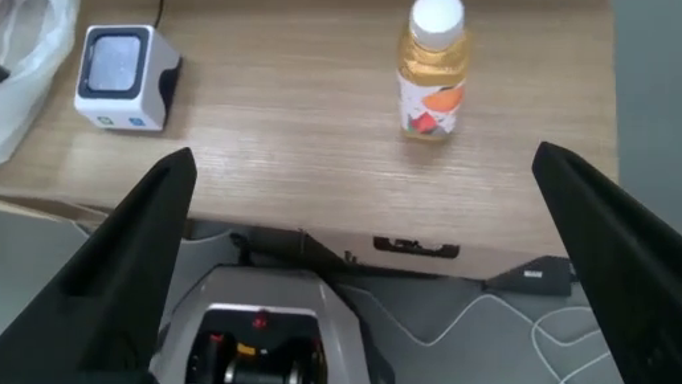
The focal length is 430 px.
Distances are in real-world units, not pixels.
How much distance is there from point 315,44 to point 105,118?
27.4cm

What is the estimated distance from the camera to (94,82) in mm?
496

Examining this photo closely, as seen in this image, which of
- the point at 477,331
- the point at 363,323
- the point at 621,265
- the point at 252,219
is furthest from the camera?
the point at 477,331

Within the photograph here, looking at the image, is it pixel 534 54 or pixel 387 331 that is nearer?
pixel 534 54

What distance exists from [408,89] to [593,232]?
0.295m

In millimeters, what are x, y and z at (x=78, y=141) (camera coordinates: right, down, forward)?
(-342, -67, 548)

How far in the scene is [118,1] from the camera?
1.980 ft

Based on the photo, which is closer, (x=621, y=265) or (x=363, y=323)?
(x=621, y=265)

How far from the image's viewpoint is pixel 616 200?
0.097 meters

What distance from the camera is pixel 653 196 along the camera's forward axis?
110.7cm

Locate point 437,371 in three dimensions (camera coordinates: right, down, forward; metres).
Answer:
(0.241, 0.448, 1.089)

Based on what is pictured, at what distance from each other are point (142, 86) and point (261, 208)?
0.644ft

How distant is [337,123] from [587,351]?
0.930m

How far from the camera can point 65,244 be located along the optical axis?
1360mm

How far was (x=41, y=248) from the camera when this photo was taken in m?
1.373

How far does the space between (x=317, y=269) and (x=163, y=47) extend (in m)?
0.802

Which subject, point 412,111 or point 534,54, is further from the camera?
point 534,54

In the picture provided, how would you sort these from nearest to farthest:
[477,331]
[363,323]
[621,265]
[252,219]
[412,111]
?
[621,265] < [412,111] < [252,219] < [363,323] < [477,331]

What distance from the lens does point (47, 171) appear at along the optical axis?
1.780ft

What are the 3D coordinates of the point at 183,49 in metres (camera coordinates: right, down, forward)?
(-0.210, -0.190, 0.563)

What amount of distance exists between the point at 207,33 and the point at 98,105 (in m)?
0.168

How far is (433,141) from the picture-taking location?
18.93 inches

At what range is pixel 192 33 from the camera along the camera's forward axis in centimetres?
56.8
